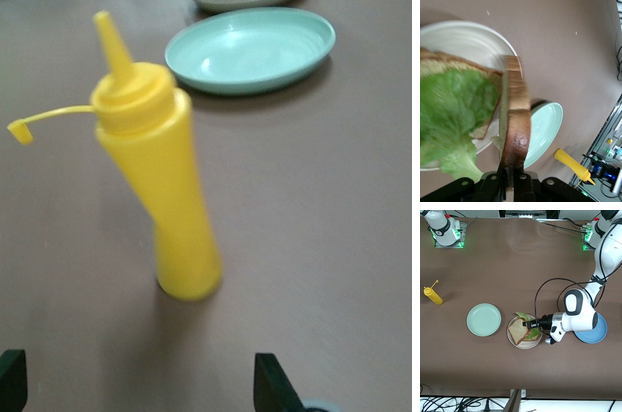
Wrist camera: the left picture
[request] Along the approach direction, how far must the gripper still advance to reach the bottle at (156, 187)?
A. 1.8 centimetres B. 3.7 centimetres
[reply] B
